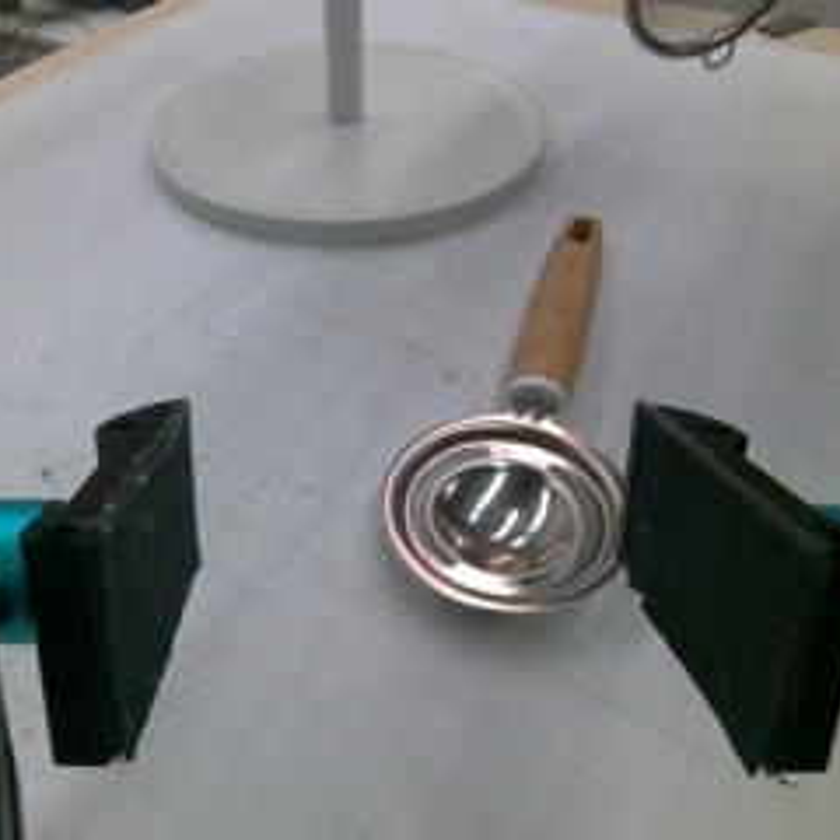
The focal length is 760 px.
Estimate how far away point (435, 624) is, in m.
0.213
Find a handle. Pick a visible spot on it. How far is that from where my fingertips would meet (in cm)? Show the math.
Where the fingertips would meet: at (401, 468), depth ≈ 11.4 cm
Handle: at (565, 292), depth ≈ 28.3 cm
Forward = object depth − fingertip depth = 28.3 − 11.4 = 16.9 cm
Right of the fingertips ≈ 7.6 cm
Down from the fingertips ≈ -5.5 cm
Straight-line distance = √(forward² + right² + down²) = √(16.9² + 7.6² + (-5.5)²) = 19.3 cm
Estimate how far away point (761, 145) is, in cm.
39.3
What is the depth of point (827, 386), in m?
0.272
